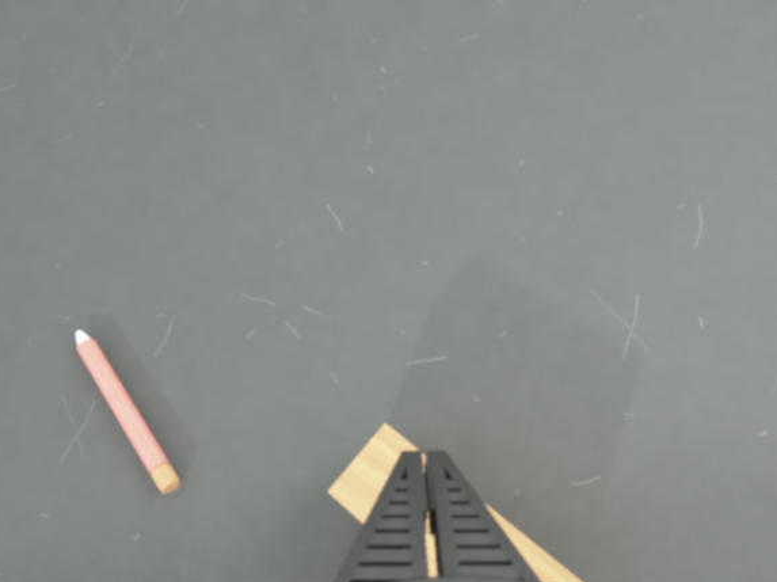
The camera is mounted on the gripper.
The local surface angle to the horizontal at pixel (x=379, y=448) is 0 degrees.
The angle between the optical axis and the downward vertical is 31 degrees.
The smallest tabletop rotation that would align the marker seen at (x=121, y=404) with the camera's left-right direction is 51 degrees.
